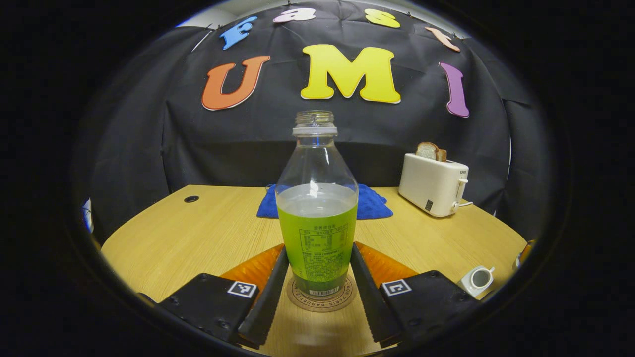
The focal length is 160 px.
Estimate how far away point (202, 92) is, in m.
0.40
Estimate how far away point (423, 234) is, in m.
0.24
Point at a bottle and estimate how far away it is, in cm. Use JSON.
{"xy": [316, 187], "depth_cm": 8.9}
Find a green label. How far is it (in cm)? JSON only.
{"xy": [318, 237], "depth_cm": 8.7}
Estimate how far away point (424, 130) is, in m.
0.41
